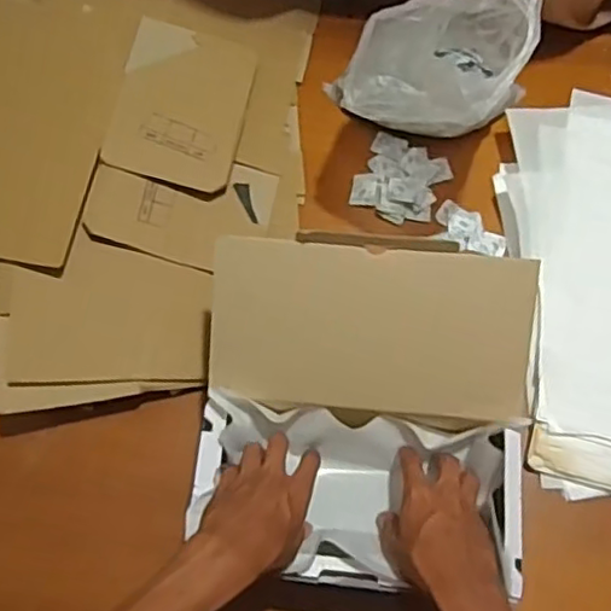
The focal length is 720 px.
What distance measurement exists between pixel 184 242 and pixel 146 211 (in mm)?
49

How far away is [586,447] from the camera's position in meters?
0.699

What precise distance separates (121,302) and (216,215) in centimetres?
13.8

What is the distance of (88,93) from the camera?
0.768 metres

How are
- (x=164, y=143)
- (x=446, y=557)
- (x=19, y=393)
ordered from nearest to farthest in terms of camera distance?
(x=446, y=557) < (x=19, y=393) < (x=164, y=143)

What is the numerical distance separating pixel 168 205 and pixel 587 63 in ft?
1.725

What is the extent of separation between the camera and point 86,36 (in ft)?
2.587

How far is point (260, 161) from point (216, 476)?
1.201ft

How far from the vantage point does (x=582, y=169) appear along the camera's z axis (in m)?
0.802

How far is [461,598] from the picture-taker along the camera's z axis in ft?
1.661

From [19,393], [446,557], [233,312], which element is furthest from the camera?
[19,393]

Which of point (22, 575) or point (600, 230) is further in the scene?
point (600, 230)

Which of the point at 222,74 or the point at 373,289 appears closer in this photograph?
the point at 373,289

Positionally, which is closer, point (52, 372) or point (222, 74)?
point (52, 372)

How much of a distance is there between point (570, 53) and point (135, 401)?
65.6 centimetres

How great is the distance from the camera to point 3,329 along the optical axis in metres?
0.707

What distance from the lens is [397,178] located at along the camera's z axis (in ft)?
2.663

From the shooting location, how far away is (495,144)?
2.725 ft

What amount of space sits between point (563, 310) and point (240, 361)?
0.348m

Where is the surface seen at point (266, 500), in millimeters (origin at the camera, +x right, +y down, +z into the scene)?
(-30, 150, 557)

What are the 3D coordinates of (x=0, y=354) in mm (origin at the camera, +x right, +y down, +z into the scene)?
(-296, 47, 704)

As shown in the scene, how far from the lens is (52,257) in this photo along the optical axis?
719 millimetres

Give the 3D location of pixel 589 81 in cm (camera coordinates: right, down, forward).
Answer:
(33.4, -26.3, 85.4)
